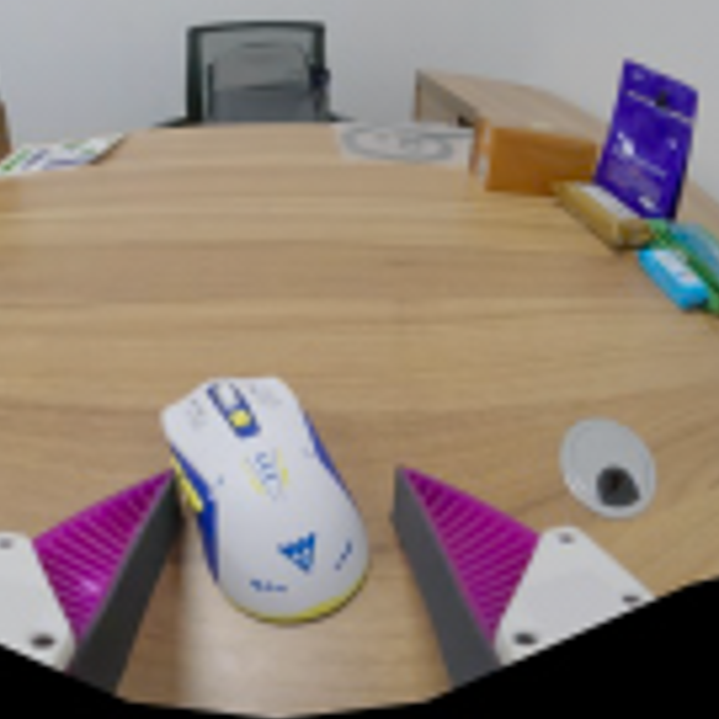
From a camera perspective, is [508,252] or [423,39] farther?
[423,39]

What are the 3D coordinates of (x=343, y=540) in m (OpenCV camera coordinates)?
(-0.004, 0.066, 0.162)

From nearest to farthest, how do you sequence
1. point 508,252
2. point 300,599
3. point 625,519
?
point 300,599 < point 625,519 < point 508,252

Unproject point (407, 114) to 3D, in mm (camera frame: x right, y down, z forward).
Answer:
(217, -931, 1625)

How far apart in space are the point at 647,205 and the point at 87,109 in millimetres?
1883

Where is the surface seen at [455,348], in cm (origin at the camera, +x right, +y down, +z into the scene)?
(6.0, -0.6, 28.6)

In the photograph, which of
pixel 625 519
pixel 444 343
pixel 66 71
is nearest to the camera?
pixel 625 519

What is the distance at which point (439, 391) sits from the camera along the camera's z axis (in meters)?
0.258

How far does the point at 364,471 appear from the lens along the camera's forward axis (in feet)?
0.710

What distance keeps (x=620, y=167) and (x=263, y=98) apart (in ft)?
3.109

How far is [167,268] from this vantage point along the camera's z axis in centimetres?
32.5

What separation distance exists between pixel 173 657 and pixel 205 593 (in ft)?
0.105

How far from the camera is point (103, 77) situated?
4.405ft

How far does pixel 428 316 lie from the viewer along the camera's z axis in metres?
0.307

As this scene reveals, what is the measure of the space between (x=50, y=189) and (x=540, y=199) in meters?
0.580

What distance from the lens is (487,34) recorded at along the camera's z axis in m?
1.418

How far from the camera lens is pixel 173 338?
0.269 m

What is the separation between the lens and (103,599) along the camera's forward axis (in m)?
0.080

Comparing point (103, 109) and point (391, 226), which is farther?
point (103, 109)

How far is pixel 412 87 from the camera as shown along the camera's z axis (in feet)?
5.092

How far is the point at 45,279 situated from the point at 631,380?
0.438 m

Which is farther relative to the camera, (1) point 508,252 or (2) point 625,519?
(1) point 508,252

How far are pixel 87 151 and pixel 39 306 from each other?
390mm
